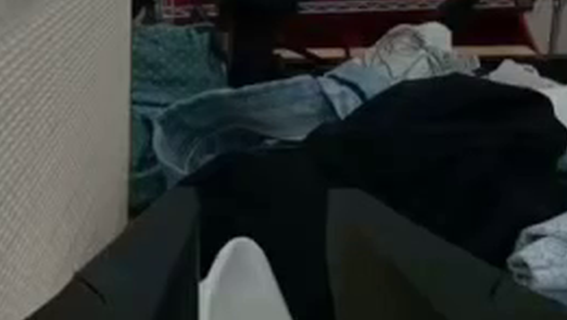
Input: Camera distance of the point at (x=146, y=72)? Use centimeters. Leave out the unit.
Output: 60
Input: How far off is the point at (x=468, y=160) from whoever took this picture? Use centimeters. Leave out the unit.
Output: 33
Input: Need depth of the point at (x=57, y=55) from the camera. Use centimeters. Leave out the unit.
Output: 26
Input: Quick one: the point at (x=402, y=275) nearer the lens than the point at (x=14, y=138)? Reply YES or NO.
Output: YES
